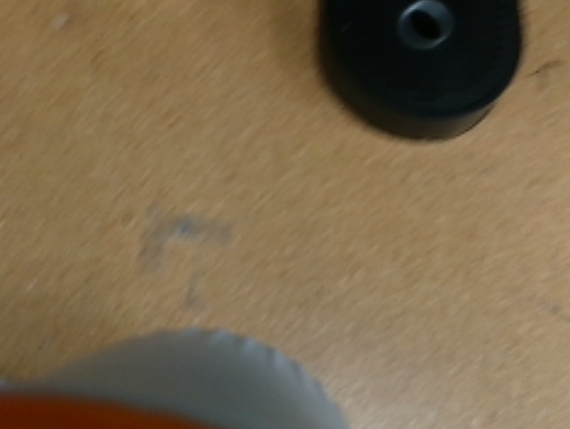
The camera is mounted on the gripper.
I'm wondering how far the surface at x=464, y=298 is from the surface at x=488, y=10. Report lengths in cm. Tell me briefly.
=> I'd say 16.4 cm.
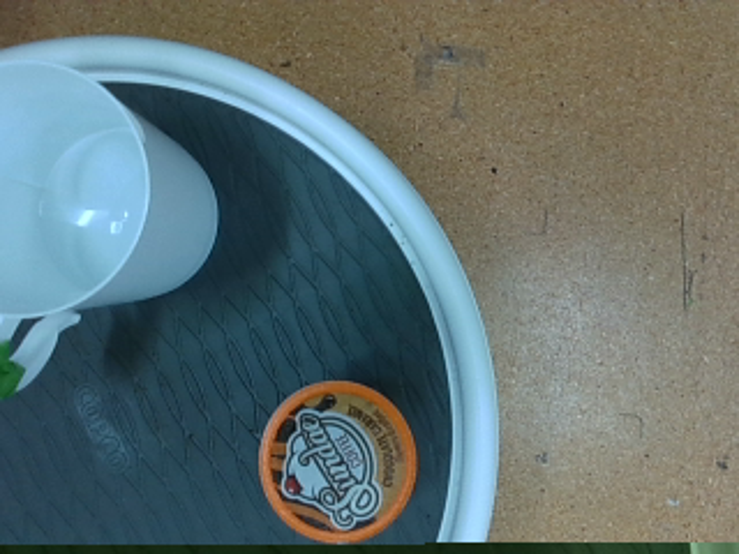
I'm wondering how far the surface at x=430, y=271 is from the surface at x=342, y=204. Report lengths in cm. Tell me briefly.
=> I'd say 4.3 cm.
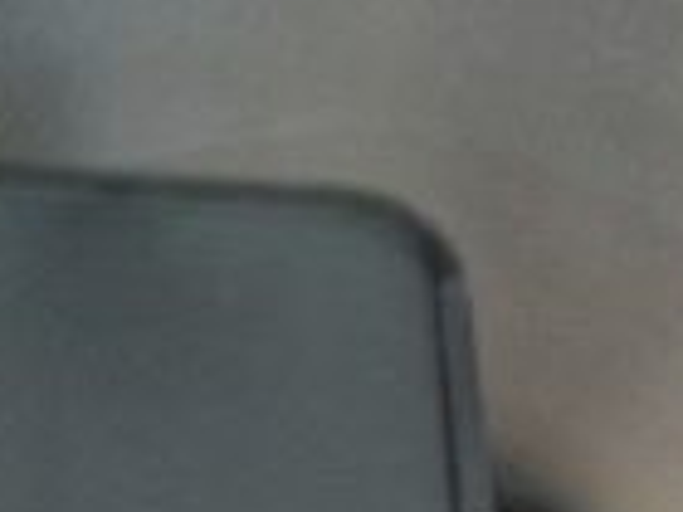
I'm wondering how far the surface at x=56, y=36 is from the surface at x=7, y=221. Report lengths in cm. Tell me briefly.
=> I'd say 12.9 cm.
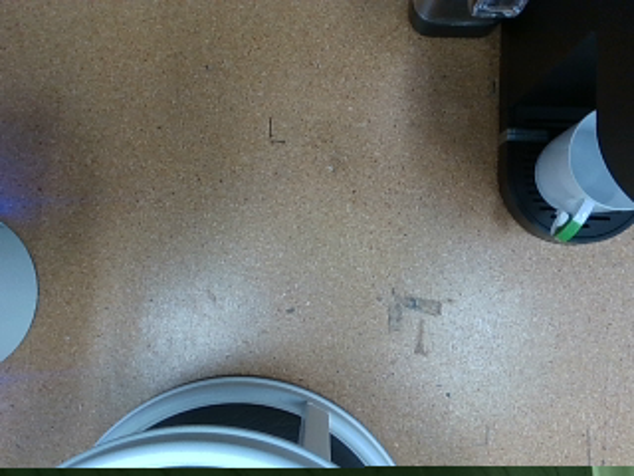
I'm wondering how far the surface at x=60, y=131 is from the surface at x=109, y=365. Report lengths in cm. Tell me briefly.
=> I'd say 20.4 cm.
